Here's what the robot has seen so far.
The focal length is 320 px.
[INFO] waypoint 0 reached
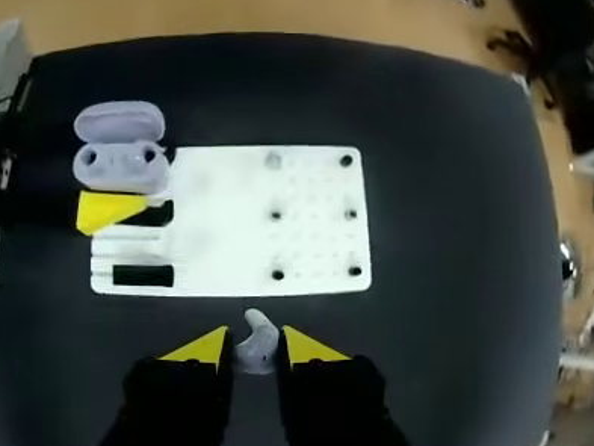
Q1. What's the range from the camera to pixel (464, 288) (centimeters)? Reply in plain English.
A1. The estimated depth of pixel (464, 288) from the camera is 36 centimeters.

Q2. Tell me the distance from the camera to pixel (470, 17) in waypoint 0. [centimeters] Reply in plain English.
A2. The camera sees pixel (470, 17) in waypoint 0 at a depth of 152 centimeters.

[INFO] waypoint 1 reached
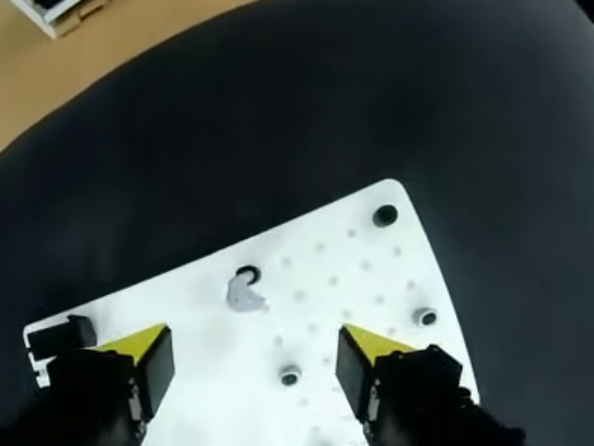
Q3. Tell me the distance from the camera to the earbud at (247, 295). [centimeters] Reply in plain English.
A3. The distance between the lens and the earbud at (247, 295) is 15 centimeters.

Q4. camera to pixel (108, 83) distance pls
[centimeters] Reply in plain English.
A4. The depth at pixel (108, 83) is 21 centimeters.

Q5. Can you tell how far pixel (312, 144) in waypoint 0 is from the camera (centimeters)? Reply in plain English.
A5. Pixel (312, 144) in waypoint 0 has a depth from the camera of 36 centimeters.

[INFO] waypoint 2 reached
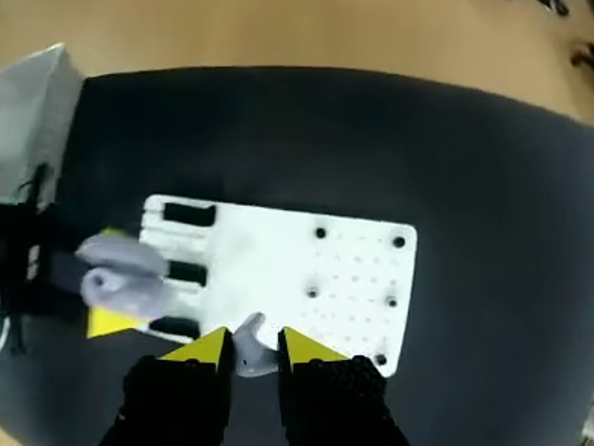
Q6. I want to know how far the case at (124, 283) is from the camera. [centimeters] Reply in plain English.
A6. The case at (124, 283) is at a depth of 15 centimeters.

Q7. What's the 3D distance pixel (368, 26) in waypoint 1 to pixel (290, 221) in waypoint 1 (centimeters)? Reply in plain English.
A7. The distance of pixel (368, 26) in waypoint 1 from pixel (290, 221) in waypoint 1 is about 16 centimeters.

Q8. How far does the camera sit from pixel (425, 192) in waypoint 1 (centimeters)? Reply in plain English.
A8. The camera sees pixel (425, 192) in waypoint 1 at a depth of 18 centimeters.

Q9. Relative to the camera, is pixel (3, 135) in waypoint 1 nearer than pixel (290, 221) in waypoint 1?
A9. No.

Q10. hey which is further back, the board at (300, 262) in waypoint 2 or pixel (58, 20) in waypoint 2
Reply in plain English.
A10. In terms of distance to the camera, between the board at (300, 262) in waypoint 2 and pixel (58, 20) in waypoint 2 the larger belongs to pixel (58, 20) in waypoint 2.

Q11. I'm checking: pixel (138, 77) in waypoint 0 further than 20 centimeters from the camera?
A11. Yes.

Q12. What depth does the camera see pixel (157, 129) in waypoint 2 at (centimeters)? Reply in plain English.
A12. The camera's distance to pixel (157, 129) in waypoint 2 comes out to 36 centimeters.

